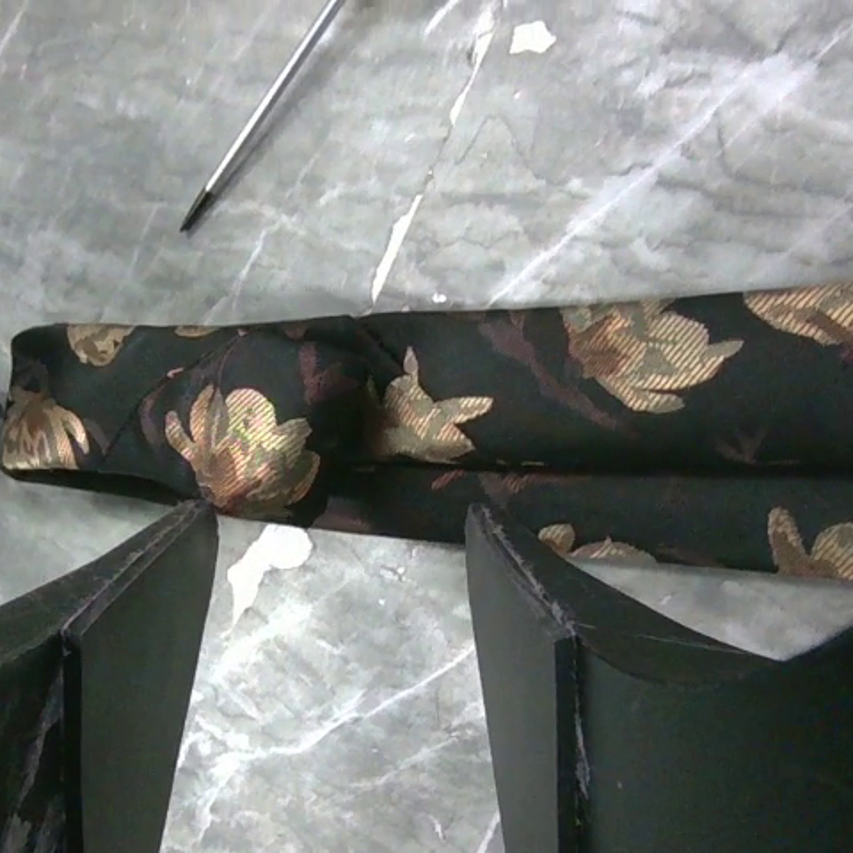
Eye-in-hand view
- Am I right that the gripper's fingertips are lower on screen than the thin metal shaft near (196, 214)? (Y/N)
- Y
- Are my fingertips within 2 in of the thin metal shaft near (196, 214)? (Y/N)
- N
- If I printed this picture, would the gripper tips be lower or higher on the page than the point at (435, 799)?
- higher
